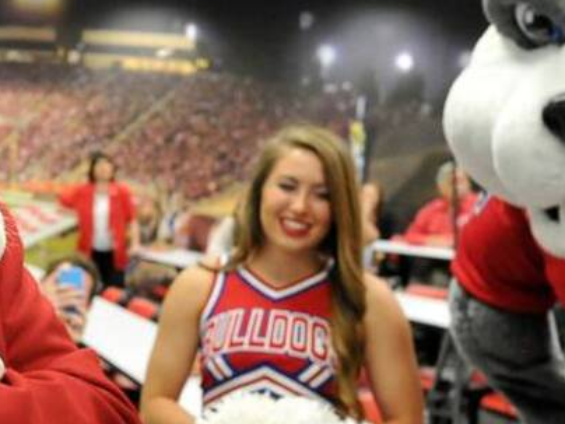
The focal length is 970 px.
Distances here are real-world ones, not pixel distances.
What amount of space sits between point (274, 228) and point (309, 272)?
0.14 meters

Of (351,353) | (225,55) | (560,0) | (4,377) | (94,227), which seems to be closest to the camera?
(4,377)

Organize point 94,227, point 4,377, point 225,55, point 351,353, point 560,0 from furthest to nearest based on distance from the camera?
point 225,55 → point 94,227 → point 351,353 → point 560,0 → point 4,377

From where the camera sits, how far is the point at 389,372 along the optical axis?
244 cm

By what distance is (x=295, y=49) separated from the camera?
12815mm

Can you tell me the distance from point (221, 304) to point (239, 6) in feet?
34.3

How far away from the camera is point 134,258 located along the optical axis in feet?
34.4

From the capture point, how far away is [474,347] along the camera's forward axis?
2.06 metres

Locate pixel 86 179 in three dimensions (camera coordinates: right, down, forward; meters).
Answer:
(-2.42, -0.40, 11.76)

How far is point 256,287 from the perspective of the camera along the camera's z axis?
2.50 metres

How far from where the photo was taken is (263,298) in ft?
8.12

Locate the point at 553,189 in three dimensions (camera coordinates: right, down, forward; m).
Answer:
(0.39, -0.03, 1.56)

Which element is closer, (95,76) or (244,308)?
(244,308)

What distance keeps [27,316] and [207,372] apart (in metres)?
1.23

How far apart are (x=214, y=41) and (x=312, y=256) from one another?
10246mm

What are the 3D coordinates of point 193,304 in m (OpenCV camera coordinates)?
(-0.24, 0.25, 2.60)

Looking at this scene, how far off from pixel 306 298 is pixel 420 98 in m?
11.2

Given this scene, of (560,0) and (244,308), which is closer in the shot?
(560,0)

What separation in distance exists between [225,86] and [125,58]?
4.44 ft

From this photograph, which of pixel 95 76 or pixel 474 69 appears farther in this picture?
pixel 95 76

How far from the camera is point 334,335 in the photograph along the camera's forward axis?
2431 mm

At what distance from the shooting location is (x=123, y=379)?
14.3 feet

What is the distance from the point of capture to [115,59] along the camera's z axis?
39.6 ft
